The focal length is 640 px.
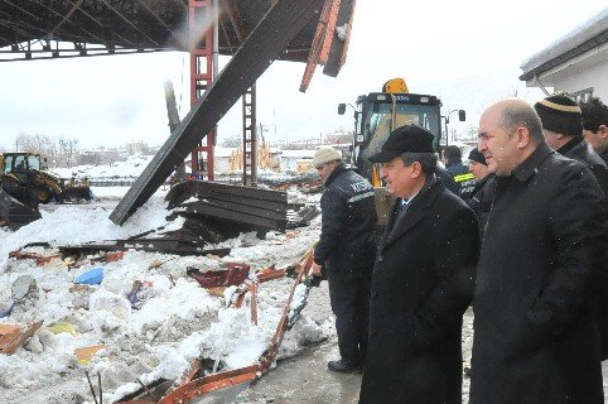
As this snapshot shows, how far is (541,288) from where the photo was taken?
8.35ft

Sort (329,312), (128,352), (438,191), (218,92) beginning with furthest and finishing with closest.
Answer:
(218,92)
(329,312)
(128,352)
(438,191)

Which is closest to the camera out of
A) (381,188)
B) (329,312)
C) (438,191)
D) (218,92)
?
(438,191)

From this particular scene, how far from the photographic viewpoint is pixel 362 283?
18.1 feet

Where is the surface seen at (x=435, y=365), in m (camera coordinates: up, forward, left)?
(-0.73, 2.86, -0.59)

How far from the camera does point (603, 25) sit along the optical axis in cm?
753

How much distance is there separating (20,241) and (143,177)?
2.85m

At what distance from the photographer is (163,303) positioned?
742cm

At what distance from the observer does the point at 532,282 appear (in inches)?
101

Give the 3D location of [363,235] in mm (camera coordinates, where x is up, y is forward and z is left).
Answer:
(-289, 5540, -519)

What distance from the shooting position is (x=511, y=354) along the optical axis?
2548 mm

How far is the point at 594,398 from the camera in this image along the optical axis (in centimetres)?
260

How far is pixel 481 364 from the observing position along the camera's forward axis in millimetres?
2624

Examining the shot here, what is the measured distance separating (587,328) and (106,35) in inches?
910

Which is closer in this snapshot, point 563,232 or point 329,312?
point 563,232

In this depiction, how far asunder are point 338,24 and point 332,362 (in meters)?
13.8

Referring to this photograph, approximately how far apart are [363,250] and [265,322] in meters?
1.67

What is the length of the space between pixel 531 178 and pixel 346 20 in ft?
51.4

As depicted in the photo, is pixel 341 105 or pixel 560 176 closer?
pixel 560 176

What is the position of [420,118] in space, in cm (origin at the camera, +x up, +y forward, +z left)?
(167, 1266, -232)

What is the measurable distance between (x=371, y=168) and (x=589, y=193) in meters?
9.34

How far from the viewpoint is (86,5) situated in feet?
66.8

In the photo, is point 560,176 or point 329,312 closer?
point 560,176
